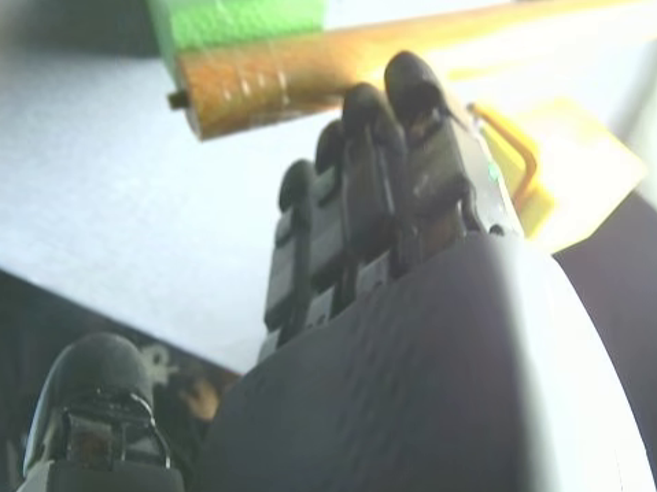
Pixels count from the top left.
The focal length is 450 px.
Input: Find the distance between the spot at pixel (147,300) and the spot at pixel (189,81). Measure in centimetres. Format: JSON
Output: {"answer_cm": 29.9}
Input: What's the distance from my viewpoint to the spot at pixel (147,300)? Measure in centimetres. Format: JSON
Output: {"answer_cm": 41.0}
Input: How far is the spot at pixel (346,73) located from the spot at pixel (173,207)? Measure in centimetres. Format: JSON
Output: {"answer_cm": 19.7}
